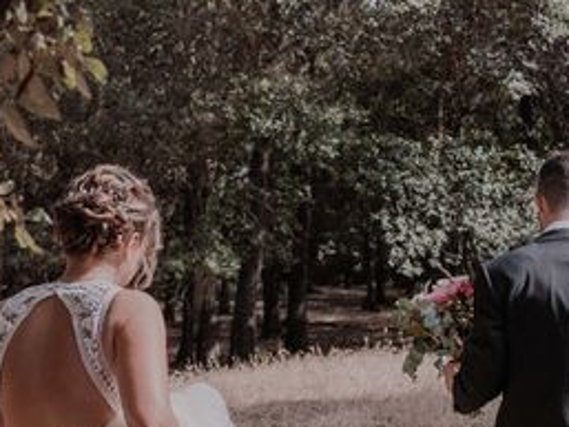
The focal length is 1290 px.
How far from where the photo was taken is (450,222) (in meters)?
22.4

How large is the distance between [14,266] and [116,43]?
21.3 feet

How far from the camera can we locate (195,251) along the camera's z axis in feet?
73.9

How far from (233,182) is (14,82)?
20.5 metres

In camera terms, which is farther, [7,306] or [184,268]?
[184,268]

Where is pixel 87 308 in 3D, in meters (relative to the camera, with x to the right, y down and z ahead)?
(-0.62, 0.31, 4.18)

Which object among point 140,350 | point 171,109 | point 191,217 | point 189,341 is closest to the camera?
point 140,350

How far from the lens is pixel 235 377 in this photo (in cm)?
1629

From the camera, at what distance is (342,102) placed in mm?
22242

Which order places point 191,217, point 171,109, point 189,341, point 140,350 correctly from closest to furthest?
point 140,350 < point 171,109 < point 191,217 < point 189,341

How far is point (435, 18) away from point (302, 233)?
22.1 feet

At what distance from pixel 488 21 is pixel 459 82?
5.14ft

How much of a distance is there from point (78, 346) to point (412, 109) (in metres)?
20.0

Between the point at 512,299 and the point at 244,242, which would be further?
the point at 244,242

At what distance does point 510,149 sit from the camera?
23511 mm

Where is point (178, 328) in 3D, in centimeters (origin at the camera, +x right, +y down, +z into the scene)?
(-392, 428, 4838)

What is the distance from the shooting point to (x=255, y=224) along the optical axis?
2329 centimetres

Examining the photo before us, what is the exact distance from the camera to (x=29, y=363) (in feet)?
14.0

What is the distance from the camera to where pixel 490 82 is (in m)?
23.0

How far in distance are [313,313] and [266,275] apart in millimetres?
11018

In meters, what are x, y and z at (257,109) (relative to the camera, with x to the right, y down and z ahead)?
(-0.41, -1.66, 21.00)

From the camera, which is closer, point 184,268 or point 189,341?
point 184,268

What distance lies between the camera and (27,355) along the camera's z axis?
426 centimetres
